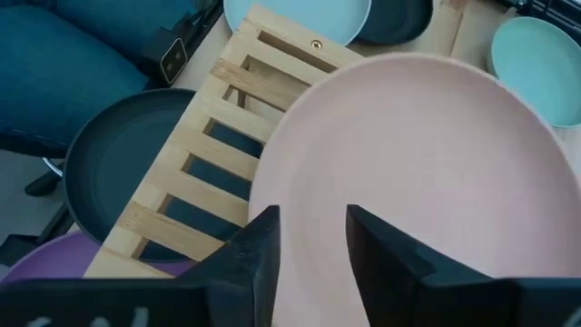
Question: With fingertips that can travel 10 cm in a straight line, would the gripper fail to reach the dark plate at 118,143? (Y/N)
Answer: Y.

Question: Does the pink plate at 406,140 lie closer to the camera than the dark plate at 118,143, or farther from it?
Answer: Closer.

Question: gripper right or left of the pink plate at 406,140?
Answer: Left.

